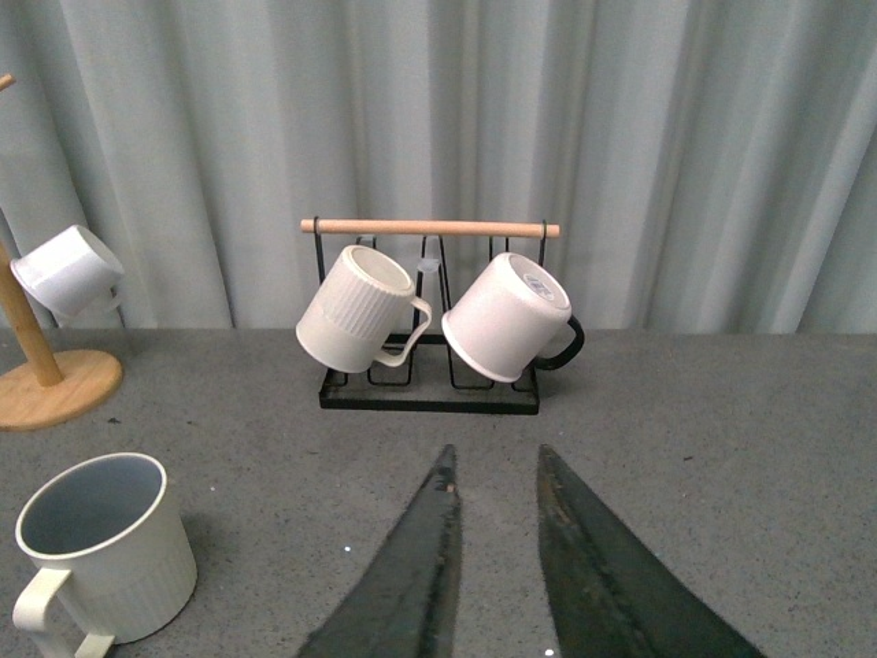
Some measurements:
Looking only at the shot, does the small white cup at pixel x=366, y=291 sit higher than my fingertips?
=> Yes.
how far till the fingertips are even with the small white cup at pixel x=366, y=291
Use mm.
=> Around 353 mm.
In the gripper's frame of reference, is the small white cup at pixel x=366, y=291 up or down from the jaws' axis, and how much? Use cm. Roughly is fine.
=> Down by 13 cm.
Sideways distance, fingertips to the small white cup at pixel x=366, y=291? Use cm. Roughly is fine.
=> Left by 7 cm.
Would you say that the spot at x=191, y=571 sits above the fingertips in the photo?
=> No.
